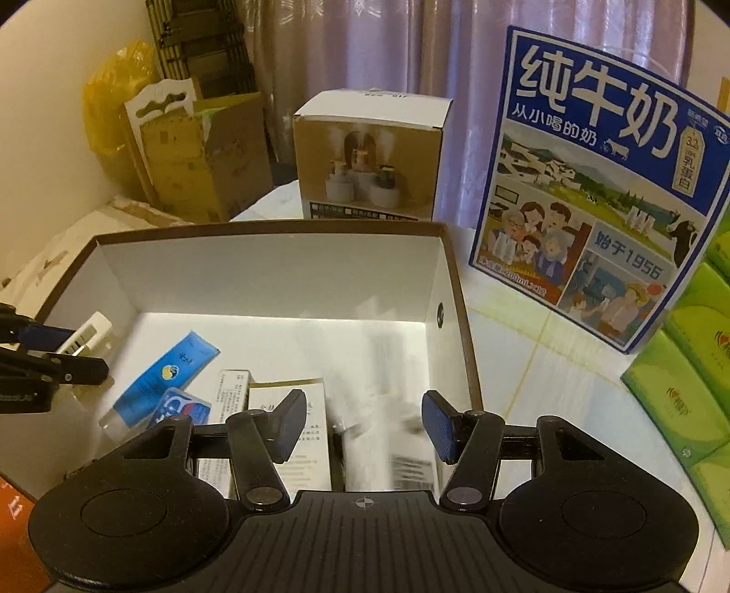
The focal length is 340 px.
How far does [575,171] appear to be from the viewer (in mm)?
241

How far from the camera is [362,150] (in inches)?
10.48

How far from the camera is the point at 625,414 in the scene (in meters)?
0.255

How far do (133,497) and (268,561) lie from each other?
0.100 feet

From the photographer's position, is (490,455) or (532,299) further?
(532,299)

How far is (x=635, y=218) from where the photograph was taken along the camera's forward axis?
0.724 ft

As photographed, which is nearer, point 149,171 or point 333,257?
point 333,257

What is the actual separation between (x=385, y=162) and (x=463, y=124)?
1027 millimetres

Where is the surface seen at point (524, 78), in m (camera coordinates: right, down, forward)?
(0.137, -0.203, 0.217)

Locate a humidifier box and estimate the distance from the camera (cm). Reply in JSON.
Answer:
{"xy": [369, 154], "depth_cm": 26.8}

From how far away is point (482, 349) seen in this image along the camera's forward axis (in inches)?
12.44

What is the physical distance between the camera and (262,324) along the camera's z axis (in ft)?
1.098

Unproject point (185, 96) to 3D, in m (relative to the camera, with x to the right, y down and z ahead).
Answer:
(-0.721, -0.883, 1.024)

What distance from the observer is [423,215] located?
0.298 metres

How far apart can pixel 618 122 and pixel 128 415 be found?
0.482 meters

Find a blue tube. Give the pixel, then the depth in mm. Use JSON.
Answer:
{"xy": [168, 373], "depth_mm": 283}

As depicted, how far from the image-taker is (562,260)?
0.991 feet

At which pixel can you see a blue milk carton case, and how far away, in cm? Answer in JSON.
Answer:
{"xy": [588, 182], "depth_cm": 23.7}

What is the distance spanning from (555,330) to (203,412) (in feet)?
1.141

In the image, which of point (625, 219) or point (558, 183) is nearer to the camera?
point (625, 219)
